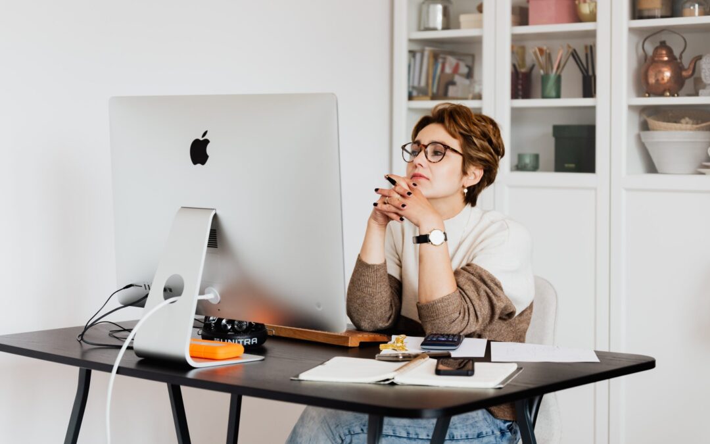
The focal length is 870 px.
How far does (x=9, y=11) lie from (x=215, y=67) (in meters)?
0.77

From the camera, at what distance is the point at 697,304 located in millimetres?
3043

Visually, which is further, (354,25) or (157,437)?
(354,25)

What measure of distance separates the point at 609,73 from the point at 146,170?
205cm

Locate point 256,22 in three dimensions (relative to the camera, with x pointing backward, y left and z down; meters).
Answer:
(-3.02, 0.34, -0.69)

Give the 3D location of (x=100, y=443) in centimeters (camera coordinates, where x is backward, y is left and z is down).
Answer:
(-248, 72, 63)

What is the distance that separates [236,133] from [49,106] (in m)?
0.96

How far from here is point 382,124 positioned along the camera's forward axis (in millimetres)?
3668

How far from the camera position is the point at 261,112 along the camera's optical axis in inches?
60.7

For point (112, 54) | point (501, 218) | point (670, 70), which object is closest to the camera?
point (501, 218)

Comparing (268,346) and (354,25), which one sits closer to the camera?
(268,346)

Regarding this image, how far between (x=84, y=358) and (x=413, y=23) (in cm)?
240

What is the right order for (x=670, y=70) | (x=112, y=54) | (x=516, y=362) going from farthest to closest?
(x=670, y=70)
(x=112, y=54)
(x=516, y=362)

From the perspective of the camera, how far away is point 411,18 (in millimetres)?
3645

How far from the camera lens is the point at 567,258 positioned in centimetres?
328

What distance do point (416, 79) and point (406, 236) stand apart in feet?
5.48

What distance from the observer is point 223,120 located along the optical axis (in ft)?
5.18

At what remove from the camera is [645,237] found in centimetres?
313

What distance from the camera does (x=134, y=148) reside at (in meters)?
1.72

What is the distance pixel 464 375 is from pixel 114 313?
137cm

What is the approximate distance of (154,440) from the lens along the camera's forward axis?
2676mm

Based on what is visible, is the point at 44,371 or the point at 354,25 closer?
the point at 44,371

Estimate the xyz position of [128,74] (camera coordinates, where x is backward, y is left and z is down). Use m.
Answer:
(-2.51, 0.65, -0.42)
